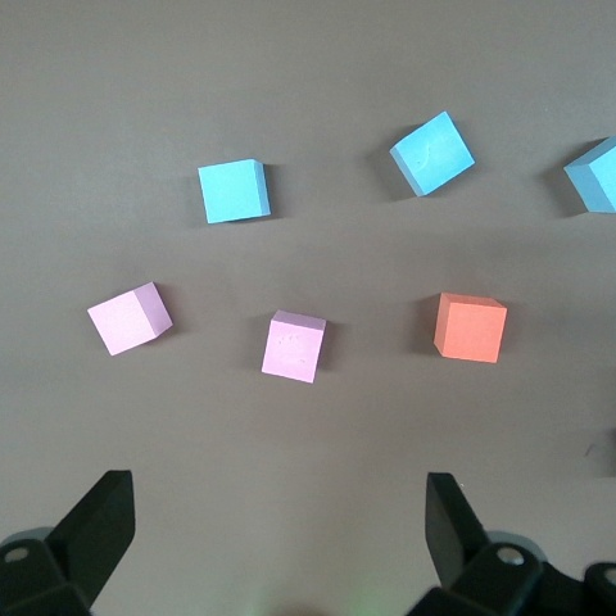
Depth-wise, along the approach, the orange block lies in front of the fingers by 37.4 centimeters.
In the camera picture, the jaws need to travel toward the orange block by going up.
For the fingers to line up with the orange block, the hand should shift 18.1 centimeters right.
